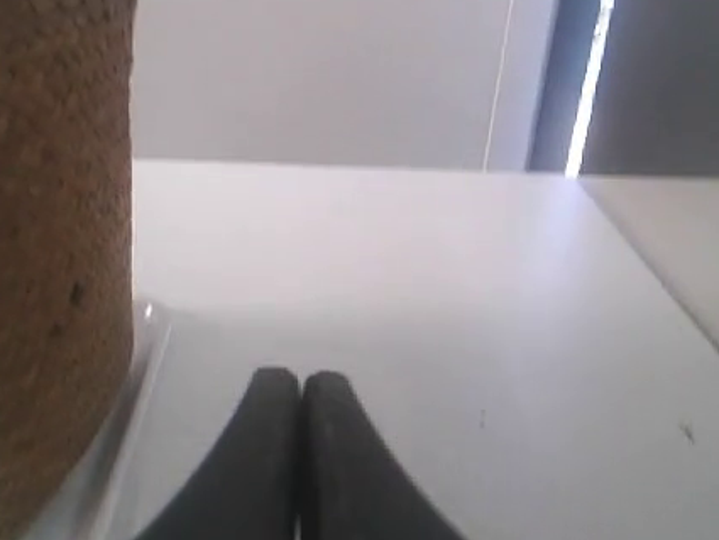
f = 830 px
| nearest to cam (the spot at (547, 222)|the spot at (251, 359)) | the spot at (251, 359) |
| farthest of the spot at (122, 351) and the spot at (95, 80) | the spot at (122, 351) |
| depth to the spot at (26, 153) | 10.8 in |
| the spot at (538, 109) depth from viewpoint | 48.1 in |
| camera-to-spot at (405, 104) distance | 45.9 in |
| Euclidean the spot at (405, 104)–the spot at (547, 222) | 22.1 in |
